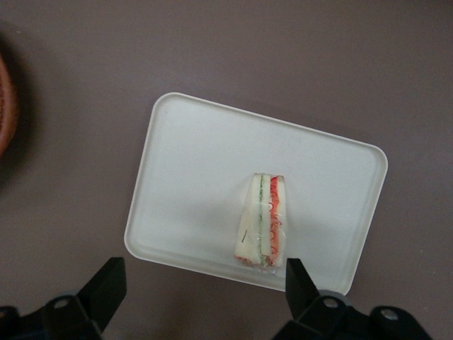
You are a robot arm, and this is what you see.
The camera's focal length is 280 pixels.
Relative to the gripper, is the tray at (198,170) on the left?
Yes.
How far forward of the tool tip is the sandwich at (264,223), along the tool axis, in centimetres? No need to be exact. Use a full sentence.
For the fingertips to be even with the sandwich at (264,223), the arm must advance 20 centimetres.
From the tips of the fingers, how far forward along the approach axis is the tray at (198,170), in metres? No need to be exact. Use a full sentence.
The axial distance from the jaws to the tray at (198,170) is 0.27 metres.
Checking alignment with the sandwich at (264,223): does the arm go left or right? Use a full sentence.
Relative to the end effector, the sandwich at (264,223) falls on the right.
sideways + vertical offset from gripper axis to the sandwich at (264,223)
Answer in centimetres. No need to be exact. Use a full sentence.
Aligning the claw with the sandwich at (264,223) in the end effector's frame takes 6 centimetres to the right and 5 centimetres down.
